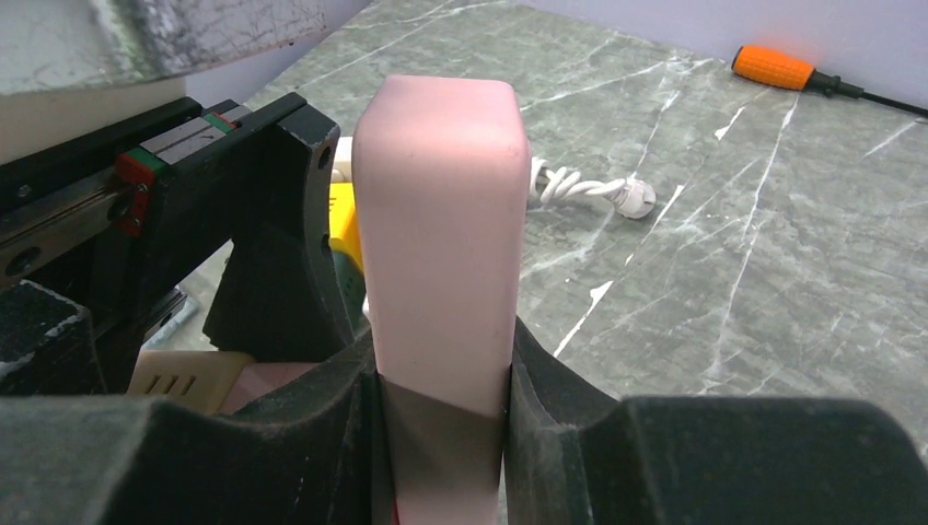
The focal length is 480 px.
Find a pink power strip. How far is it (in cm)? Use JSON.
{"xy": [439, 153], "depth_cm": 7.0}
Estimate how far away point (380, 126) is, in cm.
7.1
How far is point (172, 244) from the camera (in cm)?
11.5
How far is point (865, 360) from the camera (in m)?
0.303
